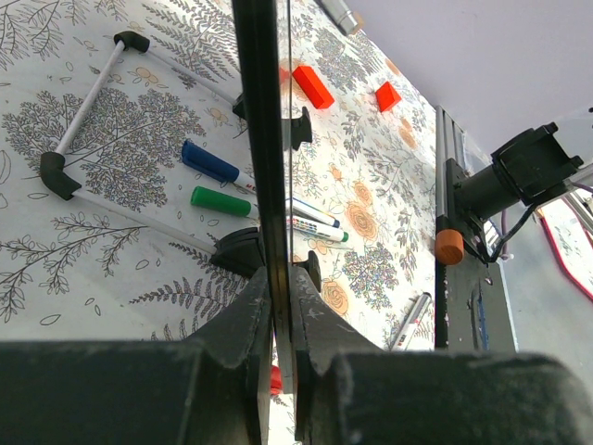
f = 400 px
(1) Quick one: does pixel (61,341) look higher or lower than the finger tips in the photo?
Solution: Lower.
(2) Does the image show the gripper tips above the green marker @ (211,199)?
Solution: No.
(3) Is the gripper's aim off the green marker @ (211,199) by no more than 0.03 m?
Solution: No.
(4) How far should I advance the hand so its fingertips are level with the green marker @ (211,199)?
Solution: 3.8 in.
